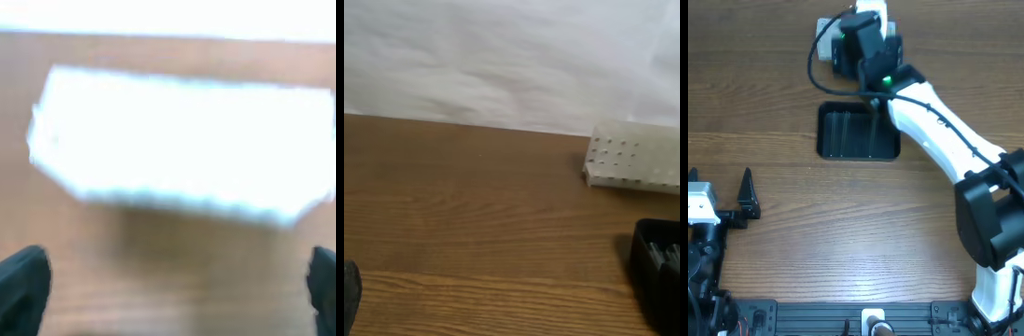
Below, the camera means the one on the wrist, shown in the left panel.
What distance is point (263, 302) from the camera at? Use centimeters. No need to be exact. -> That's 22 cm.
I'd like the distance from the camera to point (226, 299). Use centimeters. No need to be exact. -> 23 cm from the camera.
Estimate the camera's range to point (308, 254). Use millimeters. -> Somewhere near 232 mm.
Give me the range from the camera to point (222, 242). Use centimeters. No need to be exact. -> About 24 cm.
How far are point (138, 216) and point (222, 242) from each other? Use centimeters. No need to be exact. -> Just about 7 cm.
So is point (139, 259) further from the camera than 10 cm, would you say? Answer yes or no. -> yes
